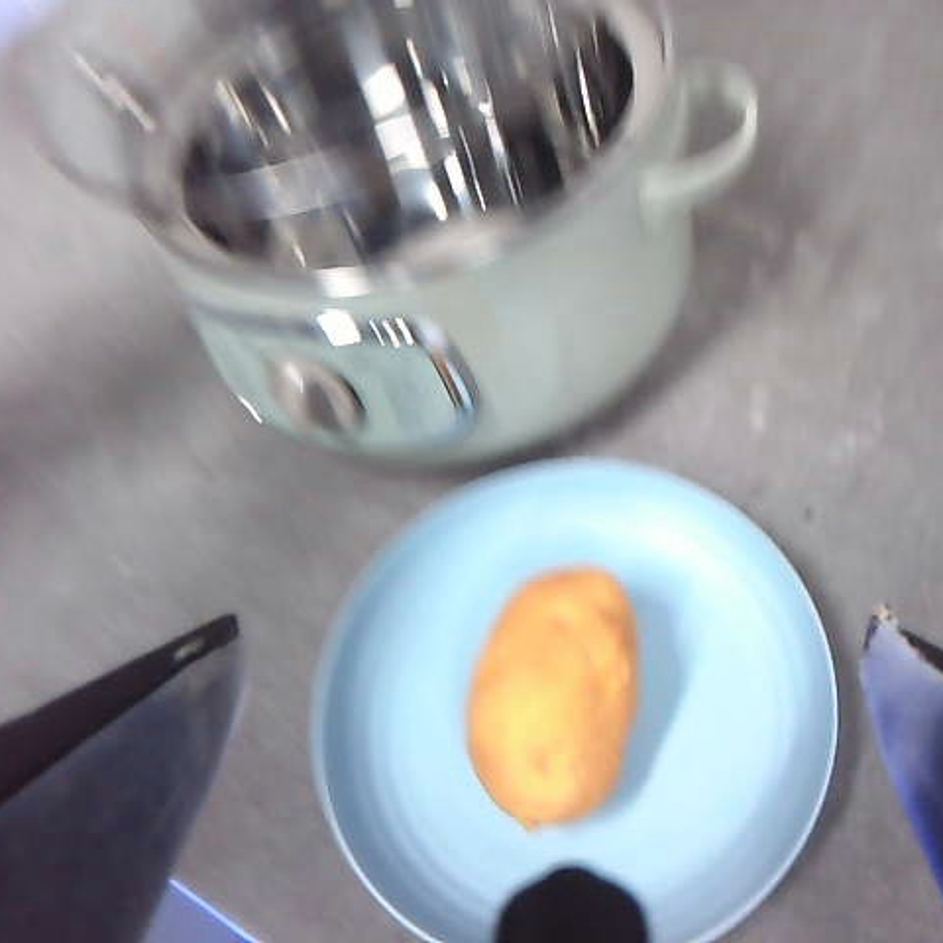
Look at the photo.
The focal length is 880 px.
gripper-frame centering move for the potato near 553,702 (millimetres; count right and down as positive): -1, +112
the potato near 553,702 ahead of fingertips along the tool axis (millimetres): 138
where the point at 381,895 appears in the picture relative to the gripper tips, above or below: below
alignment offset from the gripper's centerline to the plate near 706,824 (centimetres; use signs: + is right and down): +5.5, +16.7
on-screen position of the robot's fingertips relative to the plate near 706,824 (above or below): above
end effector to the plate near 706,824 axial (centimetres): 14.1
